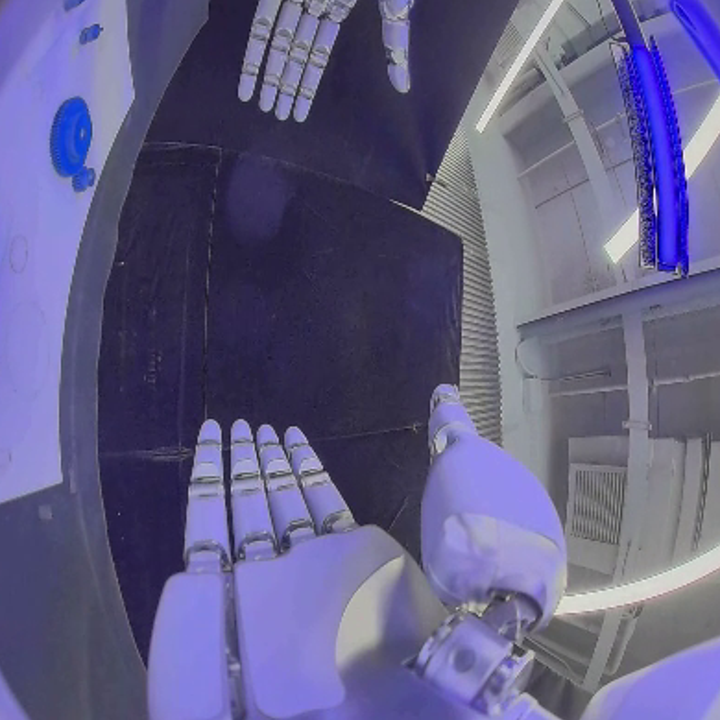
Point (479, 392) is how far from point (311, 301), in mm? 1007
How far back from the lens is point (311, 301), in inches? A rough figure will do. 30
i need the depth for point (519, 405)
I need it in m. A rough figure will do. 1.48
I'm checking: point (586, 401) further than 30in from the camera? yes
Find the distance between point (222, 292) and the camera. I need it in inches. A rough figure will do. 26
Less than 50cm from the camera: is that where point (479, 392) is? no
